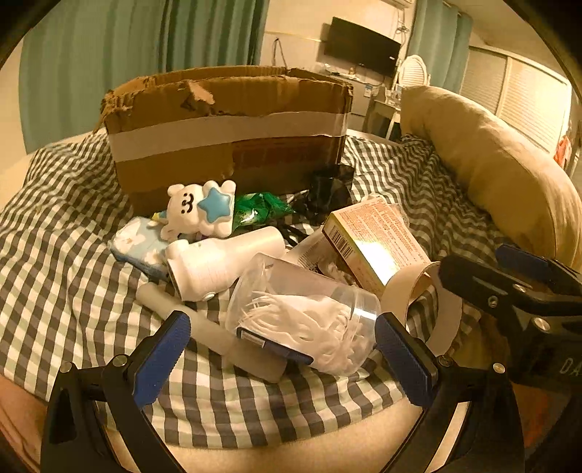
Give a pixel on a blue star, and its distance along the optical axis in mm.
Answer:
(217, 205), 174 mm

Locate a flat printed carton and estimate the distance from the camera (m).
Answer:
[378,244], 0.182 m

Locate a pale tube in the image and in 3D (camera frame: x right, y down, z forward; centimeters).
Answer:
(219, 338), at (-5.0, 7.1, 13.9)

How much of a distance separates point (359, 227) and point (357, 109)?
1.784 m

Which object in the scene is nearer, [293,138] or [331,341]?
[331,341]

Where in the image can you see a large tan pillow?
(492, 164)

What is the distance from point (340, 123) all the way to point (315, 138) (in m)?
0.035

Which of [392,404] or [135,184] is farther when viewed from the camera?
[135,184]

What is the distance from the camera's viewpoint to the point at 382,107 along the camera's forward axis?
166.8 centimetres

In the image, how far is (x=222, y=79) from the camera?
0.146 metres

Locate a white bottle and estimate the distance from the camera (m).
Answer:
(221, 266), 0.155 m

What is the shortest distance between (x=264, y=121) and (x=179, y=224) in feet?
0.405

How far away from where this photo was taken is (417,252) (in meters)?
0.186

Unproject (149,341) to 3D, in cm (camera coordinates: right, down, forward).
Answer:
(-5.7, 4.1, 7.0)

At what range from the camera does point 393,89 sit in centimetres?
168.0

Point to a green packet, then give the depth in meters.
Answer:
[258, 211], 0.217 meters

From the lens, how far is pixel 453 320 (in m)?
0.156

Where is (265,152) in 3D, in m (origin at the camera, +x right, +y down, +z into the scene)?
(-0.026, -0.088, 0.222)

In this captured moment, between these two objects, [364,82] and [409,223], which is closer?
[409,223]

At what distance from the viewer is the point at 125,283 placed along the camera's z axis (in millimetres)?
144

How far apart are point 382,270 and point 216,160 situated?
182 millimetres

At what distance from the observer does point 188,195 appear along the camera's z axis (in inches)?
6.82

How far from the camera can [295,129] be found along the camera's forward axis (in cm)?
21.4
